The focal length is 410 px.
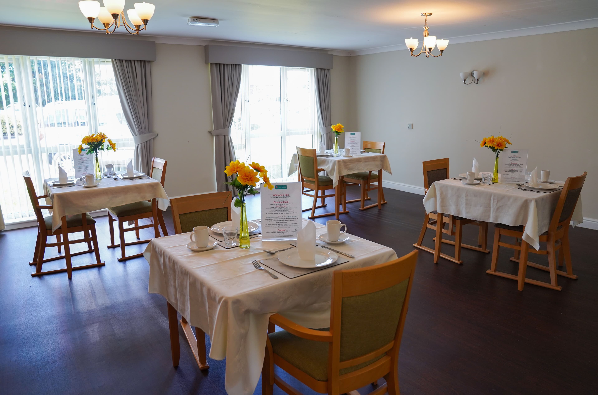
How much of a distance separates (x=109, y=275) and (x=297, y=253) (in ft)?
7.85

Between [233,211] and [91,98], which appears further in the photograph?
[91,98]

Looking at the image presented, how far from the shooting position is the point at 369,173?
566 cm

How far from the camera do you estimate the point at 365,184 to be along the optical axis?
570cm

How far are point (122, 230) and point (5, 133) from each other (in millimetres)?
2364

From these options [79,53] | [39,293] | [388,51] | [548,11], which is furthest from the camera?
[388,51]

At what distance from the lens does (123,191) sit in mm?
3771

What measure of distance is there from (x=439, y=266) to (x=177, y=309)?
8.44 ft

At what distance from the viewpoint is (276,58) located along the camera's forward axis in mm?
6629

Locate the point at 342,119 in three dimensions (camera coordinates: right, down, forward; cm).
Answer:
(86, -152, 791)

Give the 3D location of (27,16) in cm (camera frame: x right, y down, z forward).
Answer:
(-276, -184, 412)

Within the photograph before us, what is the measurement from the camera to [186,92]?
19.7 feet

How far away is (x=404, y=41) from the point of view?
6.23 metres

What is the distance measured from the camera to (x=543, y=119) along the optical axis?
5070 mm

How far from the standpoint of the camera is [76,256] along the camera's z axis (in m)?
4.08

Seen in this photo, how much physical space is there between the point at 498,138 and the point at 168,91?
440 cm

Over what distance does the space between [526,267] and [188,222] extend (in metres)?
2.67

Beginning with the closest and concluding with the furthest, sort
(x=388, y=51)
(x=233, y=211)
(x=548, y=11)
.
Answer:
(x=233, y=211), (x=548, y=11), (x=388, y=51)

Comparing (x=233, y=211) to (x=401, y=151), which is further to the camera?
(x=401, y=151)

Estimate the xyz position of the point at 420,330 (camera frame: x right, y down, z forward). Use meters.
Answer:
(0.80, 0.88, 2.68)

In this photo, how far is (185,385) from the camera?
2.16m

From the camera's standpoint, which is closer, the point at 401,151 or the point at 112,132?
the point at 112,132

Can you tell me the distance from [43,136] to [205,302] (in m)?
4.60
